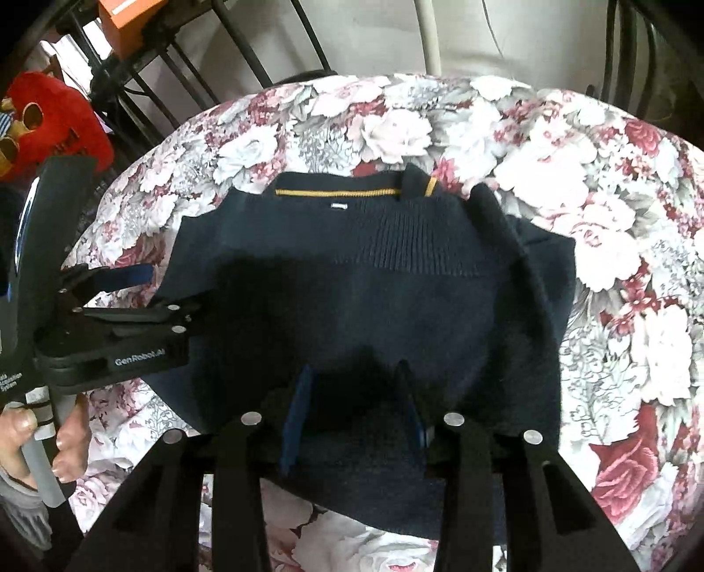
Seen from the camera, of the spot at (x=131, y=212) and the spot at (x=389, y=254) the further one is the spot at (x=131, y=212).
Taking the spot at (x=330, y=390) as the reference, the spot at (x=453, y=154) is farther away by 1.6 inches.
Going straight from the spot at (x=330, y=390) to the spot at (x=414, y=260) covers 3.7 inches.
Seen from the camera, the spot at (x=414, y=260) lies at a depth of 6.6 inches.
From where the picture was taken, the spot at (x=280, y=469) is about 2.4 inches away.
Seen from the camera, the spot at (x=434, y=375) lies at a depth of 5.5 inches.
